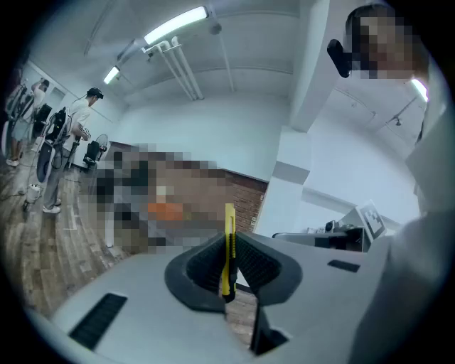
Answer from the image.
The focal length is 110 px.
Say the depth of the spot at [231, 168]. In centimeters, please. 142.9 centimeters.
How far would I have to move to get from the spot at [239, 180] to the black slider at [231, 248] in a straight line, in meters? 1.408 meters.
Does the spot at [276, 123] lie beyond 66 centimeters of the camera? Yep.
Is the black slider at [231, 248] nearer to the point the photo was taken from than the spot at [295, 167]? Yep.
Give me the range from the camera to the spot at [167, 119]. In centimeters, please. 193.7 centimeters.
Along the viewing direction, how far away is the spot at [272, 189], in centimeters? 120.6 centimeters.
